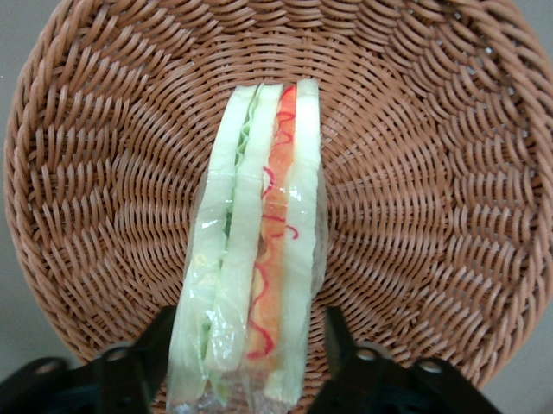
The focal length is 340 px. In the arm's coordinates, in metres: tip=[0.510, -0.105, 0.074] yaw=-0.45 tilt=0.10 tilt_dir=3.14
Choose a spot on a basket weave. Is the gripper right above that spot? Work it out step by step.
Basket weave: pixel (414, 173)
Where the gripper would land: (254, 318)
Gap right in the image: about 0.090 m
Gap up in the image: about 0.065 m
Image right, in the arm's axes = (cos(yaw), sin(yaw)) = (cos(-0.45), sin(-0.45)) = (0.900, -0.435)
Image up, in the arm's axes = (-sin(yaw), cos(yaw)) = (0.435, 0.900)
Move = gap right * image right + gap up * image up = 0.090 * (0.900, -0.435) + 0.065 * (0.435, 0.900) = (0.109, 0.019) m
Goal = tip + move = (0.510, -0.105) + (0.109, 0.019) = (0.619, -0.086) m
Distance to move = sqrt(0.109^2 + 0.019^2) = 0.111 m
Lined up (within 0.02 m)? 0.111 >= 0.02, so no
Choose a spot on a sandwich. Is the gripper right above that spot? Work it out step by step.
Sandwich: pixel (255, 251)
Where the gripper would land: (254, 318)
Gap right in the image: about 0.006 m
Gap up in the image: about 0.043 m
Image right, in the arm's axes = (cos(yaw), sin(yaw)) = (cos(-0.45), sin(-0.45)) = (0.900, -0.435)
Image up, in the arm's axes = (-sin(yaw), cos(yaw)) = (0.435, 0.900)
Move = gap right * image right + gap up * image up = 0.006 * (0.900, -0.435) + 0.043 * (0.435, 0.900) = (0.024, 0.036) m
Goal = tip + move = (0.510, -0.105) + (0.024, 0.036) = (0.534, -0.069) m
Distance to move = sqrt(0.024^2 + 0.036^2) = 0.043 m
Lined up (within 0.02 m)? 0.043 >= 0.02, so no
